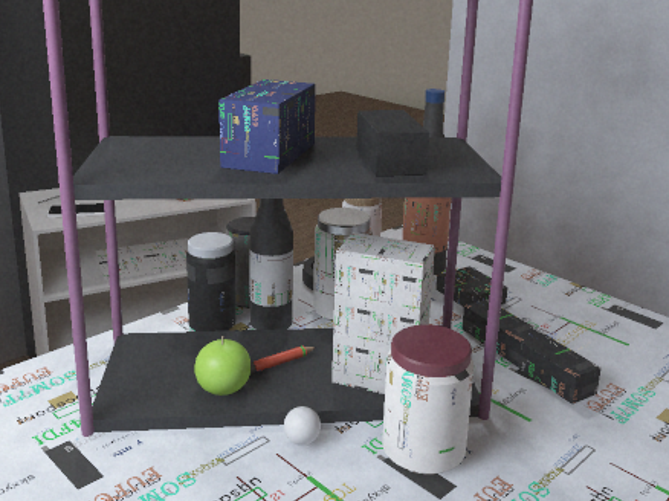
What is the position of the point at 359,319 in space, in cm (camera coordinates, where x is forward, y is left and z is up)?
(86.1, -2.9, -7.9)

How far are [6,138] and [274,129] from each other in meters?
1.883

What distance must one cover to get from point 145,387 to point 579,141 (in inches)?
32.01

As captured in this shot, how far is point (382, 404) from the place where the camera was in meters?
0.870

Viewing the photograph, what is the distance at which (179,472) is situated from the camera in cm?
78.2

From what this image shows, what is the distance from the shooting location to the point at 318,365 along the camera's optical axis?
94.0 centimetres

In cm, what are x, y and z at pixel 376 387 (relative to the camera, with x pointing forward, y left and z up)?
(88.7, -4.9, -15.9)

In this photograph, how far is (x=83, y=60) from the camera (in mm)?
2039

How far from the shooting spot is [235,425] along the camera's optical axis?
85.1 cm

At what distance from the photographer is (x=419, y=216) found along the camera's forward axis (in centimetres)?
118.7

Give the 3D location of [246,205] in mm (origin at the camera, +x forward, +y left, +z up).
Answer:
(2089, 248, 129)

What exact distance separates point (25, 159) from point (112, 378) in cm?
159.2

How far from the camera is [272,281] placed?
1.013 m

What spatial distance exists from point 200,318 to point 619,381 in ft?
1.807

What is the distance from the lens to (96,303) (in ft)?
7.391

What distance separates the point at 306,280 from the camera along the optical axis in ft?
3.853
